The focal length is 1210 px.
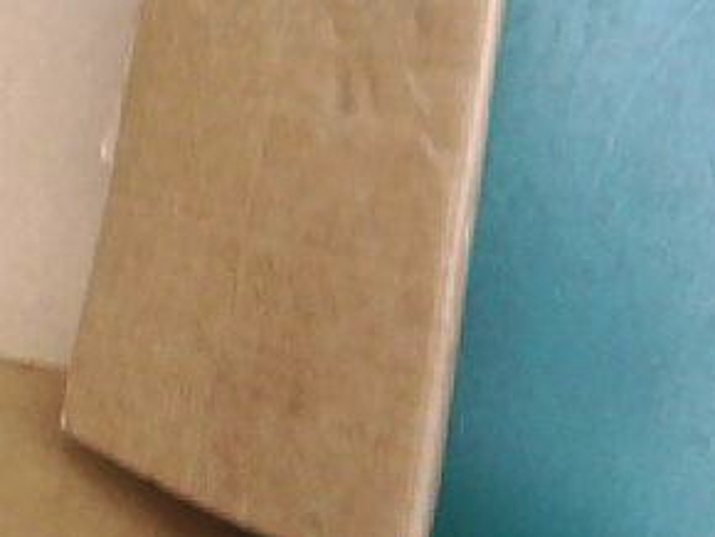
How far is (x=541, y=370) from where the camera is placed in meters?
0.299

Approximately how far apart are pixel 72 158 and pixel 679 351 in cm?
15.7

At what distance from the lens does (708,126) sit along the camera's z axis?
29.0 cm

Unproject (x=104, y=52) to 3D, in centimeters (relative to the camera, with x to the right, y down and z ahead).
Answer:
(-6.4, -5.5, 30.5)

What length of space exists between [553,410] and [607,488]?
0.022 metres

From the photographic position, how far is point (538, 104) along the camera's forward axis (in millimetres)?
294

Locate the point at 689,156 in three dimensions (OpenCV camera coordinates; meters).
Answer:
(0.079, -0.027, 0.291)

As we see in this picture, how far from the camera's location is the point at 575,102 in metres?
0.293

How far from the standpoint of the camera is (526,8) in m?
0.293

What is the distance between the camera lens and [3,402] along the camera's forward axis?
0.920 ft

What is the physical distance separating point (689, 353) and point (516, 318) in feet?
0.135

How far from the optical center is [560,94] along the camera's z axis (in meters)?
0.294

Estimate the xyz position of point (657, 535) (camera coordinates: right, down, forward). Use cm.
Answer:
(7.1, 6.3, 29.8)

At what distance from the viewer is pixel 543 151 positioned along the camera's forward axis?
29.5cm

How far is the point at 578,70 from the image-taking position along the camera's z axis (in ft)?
0.960

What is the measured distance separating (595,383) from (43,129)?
151mm
